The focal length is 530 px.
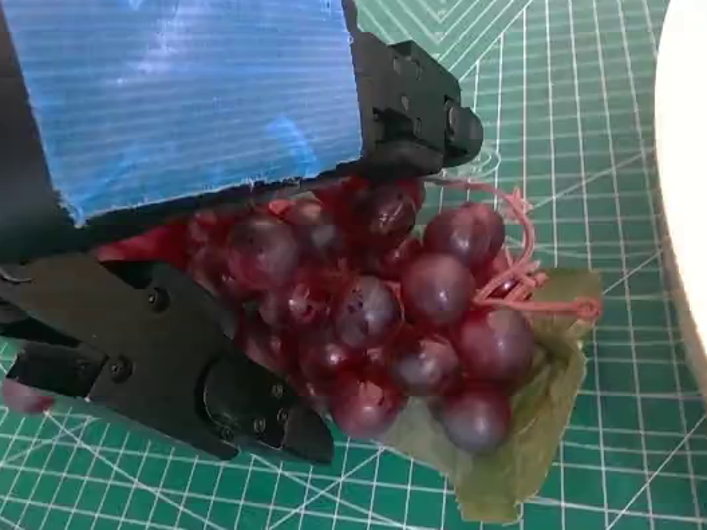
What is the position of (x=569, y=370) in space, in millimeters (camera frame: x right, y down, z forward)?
(53, 26, 126)

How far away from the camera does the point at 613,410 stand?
132mm

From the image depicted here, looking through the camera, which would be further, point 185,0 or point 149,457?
point 149,457

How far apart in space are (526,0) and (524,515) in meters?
0.231

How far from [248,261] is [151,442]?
8.7 centimetres

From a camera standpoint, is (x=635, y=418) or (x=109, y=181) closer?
(x=109, y=181)

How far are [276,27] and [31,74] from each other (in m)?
0.030

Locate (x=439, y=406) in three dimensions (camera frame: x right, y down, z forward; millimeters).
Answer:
(20, 33, 121)

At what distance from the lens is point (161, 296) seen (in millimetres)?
86

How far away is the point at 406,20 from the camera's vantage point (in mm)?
271

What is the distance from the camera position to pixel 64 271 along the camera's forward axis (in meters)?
0.071

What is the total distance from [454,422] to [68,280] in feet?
0.273

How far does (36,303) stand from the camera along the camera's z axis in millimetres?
68

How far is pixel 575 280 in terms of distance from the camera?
14.3 cm

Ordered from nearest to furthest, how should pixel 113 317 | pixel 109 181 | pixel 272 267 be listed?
pixel 109 181, pixel 113 317, pixel 272 267

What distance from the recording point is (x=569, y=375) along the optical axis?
0.126 metres

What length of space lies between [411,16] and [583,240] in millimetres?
168

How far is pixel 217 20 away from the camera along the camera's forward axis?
6.1 centimetres

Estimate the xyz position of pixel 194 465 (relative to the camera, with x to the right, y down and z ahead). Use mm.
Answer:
(-47, 60, 157)

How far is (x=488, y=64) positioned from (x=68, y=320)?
209 millimetres

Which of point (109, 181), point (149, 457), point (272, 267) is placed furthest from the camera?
point (149, 457)

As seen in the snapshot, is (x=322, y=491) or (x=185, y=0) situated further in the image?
(x=322, y=491)

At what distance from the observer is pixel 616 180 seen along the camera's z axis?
0.572 ft
